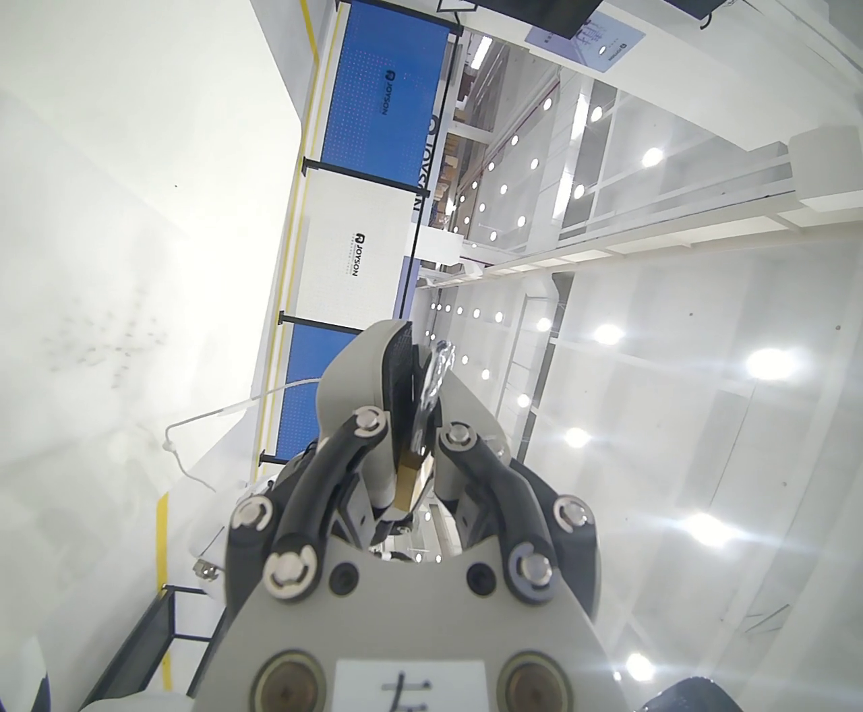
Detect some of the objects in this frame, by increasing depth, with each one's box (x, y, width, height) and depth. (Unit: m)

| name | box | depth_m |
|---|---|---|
| blue barrier panel | [321, 0, 129, 185] | 2.665 |
| white barrier panel | [295, 170, 119, 159] | 2.914 |
| blue barrier panel | [276, 324, 79, 135] | 3.107 |

